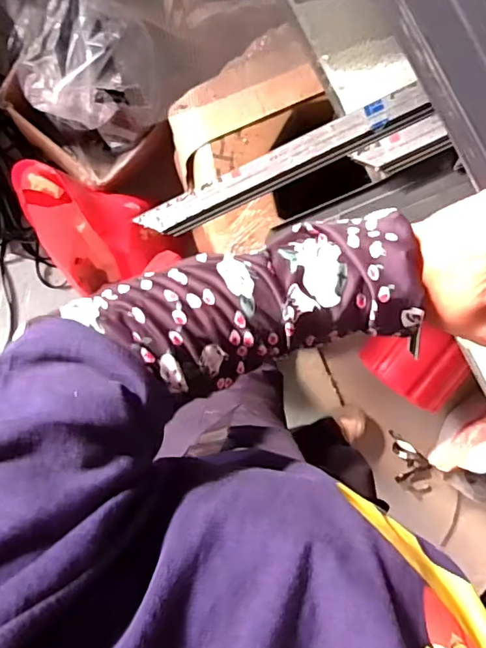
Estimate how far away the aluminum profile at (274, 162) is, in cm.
55.0
